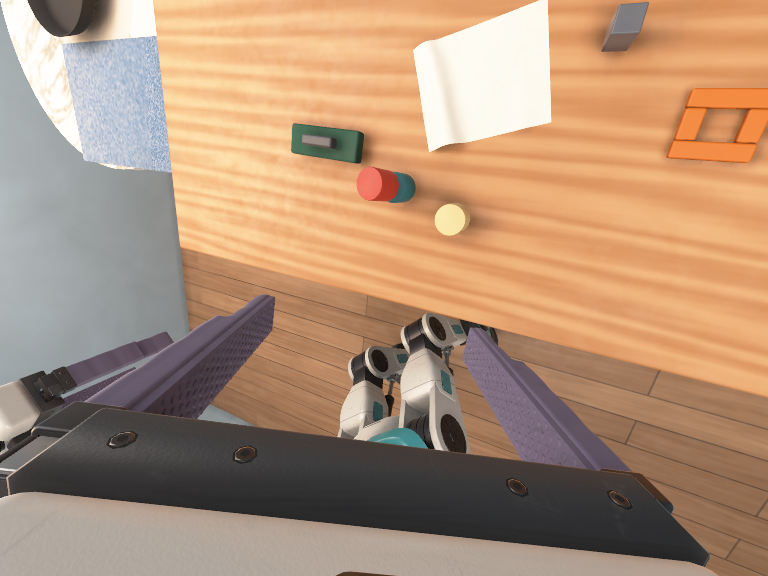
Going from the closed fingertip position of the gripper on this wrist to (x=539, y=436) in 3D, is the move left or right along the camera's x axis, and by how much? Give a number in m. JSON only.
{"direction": "right", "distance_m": 0.067}

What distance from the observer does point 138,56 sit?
2.475ft

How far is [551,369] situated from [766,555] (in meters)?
1.00

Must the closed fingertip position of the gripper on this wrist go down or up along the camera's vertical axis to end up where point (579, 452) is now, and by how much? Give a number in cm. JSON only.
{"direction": "down", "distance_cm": 2.6}

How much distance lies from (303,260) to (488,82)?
1.607 feet

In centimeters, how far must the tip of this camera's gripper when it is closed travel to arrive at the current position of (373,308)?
135.0

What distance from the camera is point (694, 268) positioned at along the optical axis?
17.45 inches

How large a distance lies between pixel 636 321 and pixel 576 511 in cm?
55.4

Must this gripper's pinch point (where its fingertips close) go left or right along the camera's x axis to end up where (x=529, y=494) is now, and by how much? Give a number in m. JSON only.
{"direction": "right", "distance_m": 0.039}

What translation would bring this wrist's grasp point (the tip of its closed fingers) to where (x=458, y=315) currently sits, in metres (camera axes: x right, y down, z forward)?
(0.152, 0.026, 0.394)

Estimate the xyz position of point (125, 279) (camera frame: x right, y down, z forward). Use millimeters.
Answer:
(-1466, -48, 1757)

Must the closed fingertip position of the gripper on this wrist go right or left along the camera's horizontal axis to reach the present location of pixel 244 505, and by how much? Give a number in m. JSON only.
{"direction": "left", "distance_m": 0.016}

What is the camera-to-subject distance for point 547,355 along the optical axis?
128.2 cm

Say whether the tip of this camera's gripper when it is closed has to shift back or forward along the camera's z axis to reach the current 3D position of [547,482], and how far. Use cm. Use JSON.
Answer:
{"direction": "back", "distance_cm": 13.6}

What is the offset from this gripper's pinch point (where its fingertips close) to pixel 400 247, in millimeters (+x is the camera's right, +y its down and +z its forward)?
(40, -107, 405)

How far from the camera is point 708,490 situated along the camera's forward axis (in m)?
1.18

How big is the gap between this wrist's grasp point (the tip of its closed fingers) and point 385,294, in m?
0.45

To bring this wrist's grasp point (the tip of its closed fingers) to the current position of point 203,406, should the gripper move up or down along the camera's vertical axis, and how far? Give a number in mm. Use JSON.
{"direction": "down", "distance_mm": 19}

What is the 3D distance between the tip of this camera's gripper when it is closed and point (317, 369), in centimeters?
171.4

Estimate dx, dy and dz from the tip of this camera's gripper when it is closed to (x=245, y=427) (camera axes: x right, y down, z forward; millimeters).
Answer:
(-24, 5, -136)
